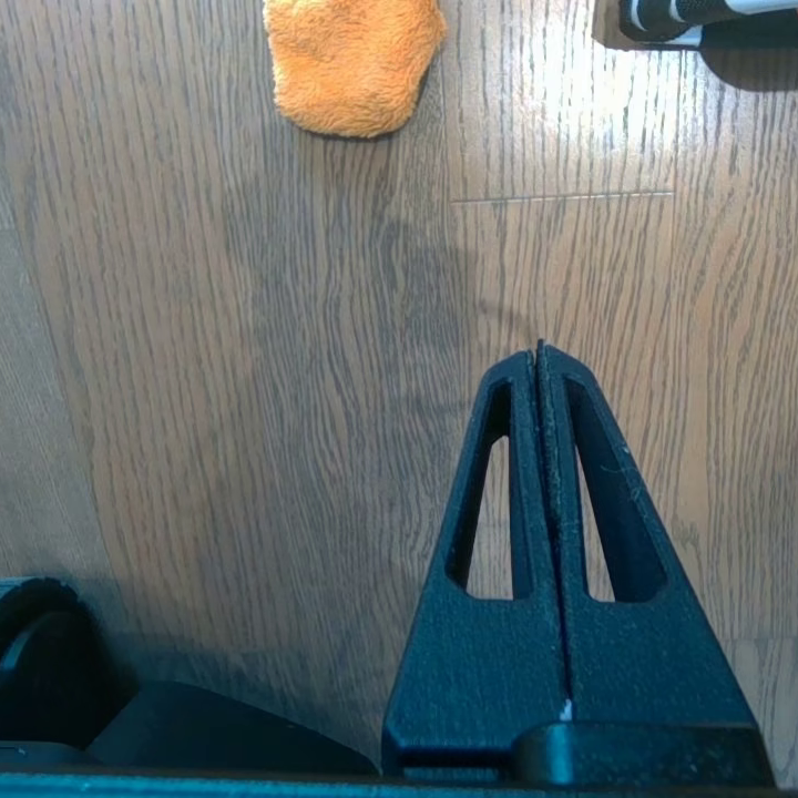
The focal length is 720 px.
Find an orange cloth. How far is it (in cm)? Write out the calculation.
Pixel: (349, 45)
Edges: (273, 68), (426, 68)
Size in the image = 426 - 273 = 153 px
True size ≈ 8.0 cm
Depth = focal length · true size / size in the image = 720 · 8.0 / 153 = 37.6 cm
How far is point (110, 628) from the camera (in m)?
0.514
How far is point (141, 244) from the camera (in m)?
0.417
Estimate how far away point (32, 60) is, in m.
0.384
